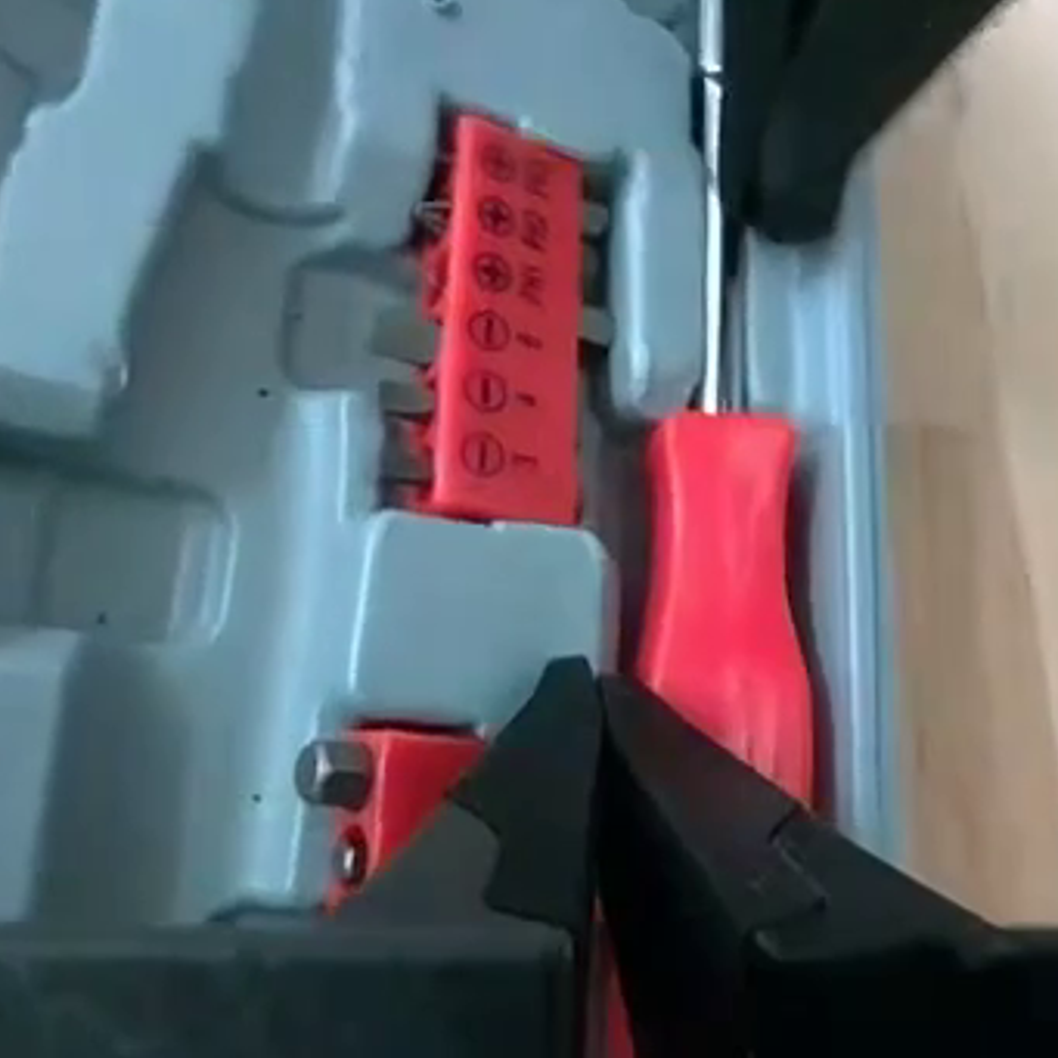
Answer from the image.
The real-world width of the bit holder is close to 18 mm.
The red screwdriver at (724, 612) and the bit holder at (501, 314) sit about 42 mm from each other.
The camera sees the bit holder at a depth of 115 mm.
